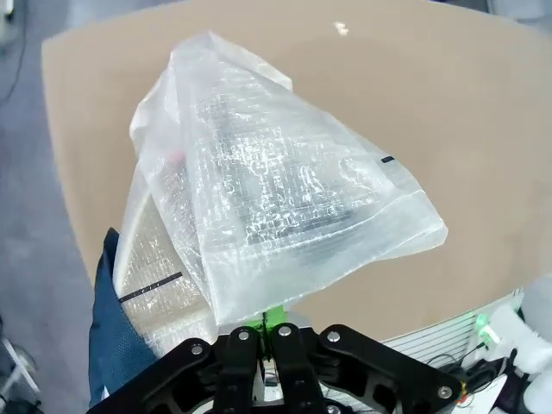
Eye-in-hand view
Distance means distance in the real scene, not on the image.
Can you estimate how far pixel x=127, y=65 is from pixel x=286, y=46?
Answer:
Approximately 21.0 cm.
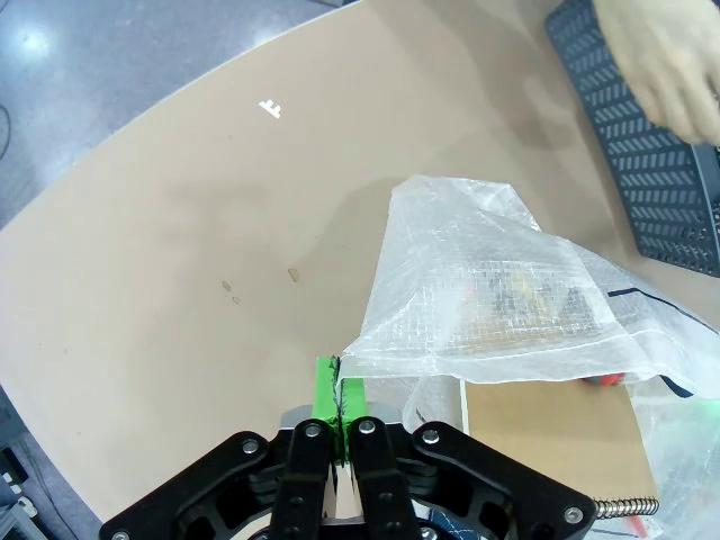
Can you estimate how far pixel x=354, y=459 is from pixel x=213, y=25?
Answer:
Approximately 133.6 cm.
